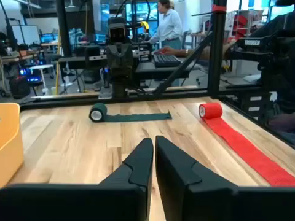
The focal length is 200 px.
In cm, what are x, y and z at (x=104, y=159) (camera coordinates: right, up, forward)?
(-9.5, -10.6, 42.7)

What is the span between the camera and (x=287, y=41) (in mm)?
697

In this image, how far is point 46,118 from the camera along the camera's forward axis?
65.1cm

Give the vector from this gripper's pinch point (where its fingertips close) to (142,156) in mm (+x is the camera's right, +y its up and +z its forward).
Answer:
(-6, 2, -32)

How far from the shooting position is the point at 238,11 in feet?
15.52

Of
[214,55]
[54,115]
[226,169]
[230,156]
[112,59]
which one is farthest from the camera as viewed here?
[214,55]

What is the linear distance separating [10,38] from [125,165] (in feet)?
16.61

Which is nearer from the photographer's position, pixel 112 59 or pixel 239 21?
pixel 112 59

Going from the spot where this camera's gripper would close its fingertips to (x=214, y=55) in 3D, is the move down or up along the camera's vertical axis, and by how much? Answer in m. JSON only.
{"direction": "up", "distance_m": 0.225}

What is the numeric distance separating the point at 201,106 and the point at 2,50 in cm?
461.1

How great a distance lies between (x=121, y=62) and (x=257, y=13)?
17.618 feet

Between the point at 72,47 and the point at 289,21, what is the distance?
3.543 ft

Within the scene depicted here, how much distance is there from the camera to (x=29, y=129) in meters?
0.57

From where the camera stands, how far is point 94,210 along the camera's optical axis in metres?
0.03

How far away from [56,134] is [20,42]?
4.62 meters

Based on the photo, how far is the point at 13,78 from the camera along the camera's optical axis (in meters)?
3.80

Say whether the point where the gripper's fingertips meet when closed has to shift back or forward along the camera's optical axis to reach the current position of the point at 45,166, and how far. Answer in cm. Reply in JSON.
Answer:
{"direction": "forward", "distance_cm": 29.5}

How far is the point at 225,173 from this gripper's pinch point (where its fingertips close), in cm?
31.6

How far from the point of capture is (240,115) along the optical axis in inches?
24.60

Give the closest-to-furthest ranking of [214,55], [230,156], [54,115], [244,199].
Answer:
[244,199] → [230,156] → [54,115] → [214,55]

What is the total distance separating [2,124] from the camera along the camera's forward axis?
1.342 ft

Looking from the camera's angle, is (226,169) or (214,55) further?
(214,55)

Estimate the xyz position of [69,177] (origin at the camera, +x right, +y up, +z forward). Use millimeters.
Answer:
(-150, -130, 372)

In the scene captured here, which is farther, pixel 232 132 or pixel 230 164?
pixel 232 132

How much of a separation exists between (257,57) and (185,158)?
917 millimetres

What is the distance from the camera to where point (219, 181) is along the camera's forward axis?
0.06 meters

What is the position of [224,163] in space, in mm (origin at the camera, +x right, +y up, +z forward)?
(153, -106, 403)
